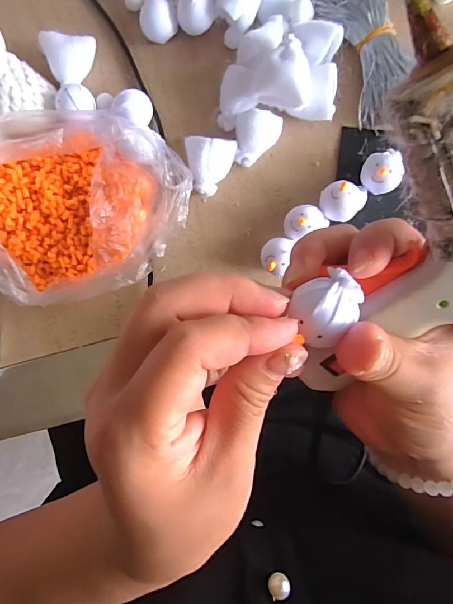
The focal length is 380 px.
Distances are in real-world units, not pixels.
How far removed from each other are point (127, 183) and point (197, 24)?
0.113 m

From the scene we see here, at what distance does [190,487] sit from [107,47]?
0.282 metres

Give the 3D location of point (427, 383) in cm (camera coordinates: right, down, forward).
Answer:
(7.7, 3.1, 15.5)

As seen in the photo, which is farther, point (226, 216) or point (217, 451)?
point (226, 216)

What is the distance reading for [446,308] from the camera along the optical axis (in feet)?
0.492

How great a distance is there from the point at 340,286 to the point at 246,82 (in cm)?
16.1

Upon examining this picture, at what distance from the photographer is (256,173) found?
0.261 m

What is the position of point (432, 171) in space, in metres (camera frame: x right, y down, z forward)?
(0.065, -0.042, 0.122)

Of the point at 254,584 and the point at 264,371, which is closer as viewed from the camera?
the point at 264,371

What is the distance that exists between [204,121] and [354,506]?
258 mm

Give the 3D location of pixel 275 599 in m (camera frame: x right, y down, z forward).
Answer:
(0.021, 0.133, 0.183)

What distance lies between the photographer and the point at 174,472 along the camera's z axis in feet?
0.411

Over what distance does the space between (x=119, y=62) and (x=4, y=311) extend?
19.6 centimetres

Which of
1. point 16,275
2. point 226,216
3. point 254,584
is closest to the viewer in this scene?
point 254,584

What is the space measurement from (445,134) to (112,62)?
0.234m

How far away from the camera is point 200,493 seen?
13.0 centimetres

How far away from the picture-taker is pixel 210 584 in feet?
0.605

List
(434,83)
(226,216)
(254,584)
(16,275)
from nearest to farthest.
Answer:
(434,83) < (254,584) < (16,275) < (226,216)

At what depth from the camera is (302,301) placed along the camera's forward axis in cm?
14.4

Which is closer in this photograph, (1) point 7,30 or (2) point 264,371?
(2) point 264,371

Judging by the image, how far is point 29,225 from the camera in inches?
9.46

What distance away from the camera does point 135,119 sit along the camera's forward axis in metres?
0.236

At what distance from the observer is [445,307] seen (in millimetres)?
150
